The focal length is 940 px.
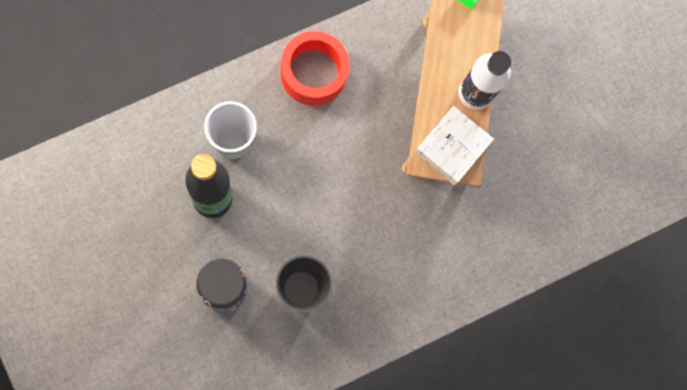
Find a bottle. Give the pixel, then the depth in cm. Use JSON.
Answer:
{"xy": [209, 186], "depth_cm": 123.4}

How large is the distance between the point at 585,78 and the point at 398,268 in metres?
0.43

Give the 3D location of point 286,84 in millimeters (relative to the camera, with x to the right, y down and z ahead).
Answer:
(-87, -165, 1420)

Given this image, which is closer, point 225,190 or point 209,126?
point 225,190

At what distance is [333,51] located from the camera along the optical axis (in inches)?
56.41

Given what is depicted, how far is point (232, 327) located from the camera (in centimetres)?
137.6

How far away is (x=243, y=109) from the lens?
1.35 m

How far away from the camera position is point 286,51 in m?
1.41

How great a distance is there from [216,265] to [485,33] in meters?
0.53

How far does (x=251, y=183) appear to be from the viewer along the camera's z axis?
1.42 m

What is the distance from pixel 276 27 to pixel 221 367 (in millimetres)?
1274

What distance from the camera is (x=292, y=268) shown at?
4.459 ft

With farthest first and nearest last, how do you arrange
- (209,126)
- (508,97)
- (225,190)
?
(508,97) > (209,126) > (225,190)

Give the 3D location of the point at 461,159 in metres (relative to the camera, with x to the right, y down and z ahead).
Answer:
(0.168, -0.050, 1.338)

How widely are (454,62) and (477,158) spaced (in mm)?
153

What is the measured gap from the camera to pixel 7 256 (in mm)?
1367

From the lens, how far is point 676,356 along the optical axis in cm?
237.3

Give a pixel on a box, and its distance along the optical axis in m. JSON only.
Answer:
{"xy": [454, 146], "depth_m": 1.341}
